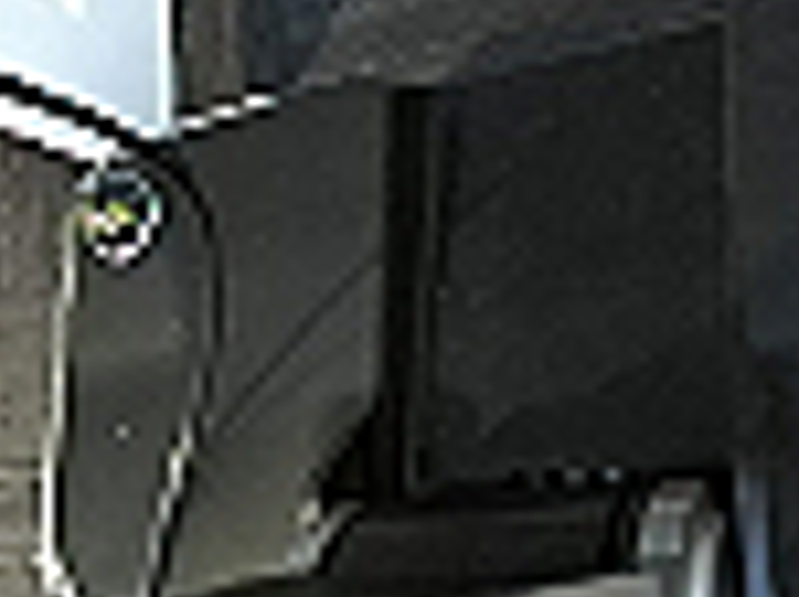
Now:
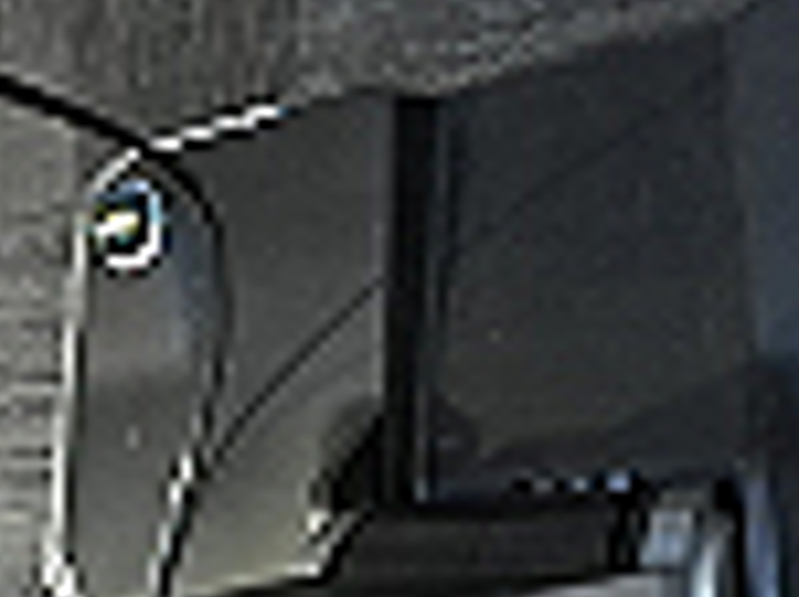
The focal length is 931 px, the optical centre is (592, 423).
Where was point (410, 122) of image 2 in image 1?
[405, 111]
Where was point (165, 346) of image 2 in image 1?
[155, 336]
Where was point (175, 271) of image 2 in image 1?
[165, 262]
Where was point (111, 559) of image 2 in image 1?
[103, 555]
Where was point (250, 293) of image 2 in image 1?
[241, 284]
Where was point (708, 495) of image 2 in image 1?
[701, 489]
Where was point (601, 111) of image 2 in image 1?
[596, 102]
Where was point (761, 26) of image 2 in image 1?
[757, 17]
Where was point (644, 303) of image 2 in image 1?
[637, 297]
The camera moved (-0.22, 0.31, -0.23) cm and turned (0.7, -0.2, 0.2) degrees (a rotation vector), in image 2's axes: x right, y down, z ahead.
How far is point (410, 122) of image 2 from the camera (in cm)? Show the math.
Same point in image 1: (405, 111)
Lens distortion: small
Corrected for the turn = (405, 111) rotated by (-0.7, 0.2, -0.2) degrees = (408, 124)
Disparity in x = 408 - 410 = -2 px, too small to triangulate
Depth by eye ≈ 52.9 cm
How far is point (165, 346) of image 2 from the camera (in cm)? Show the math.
Same point in image 1: (155, 336)
Lens distortion: small
Corrected for the turn = (155, 336) rotated by (-0.7, 0.2, -0.2) degrees = (159, 349)
Disparity in x = 159 - 165 = -6 px, too small to triangulate
Depth by eye ≈ 54.7 cm
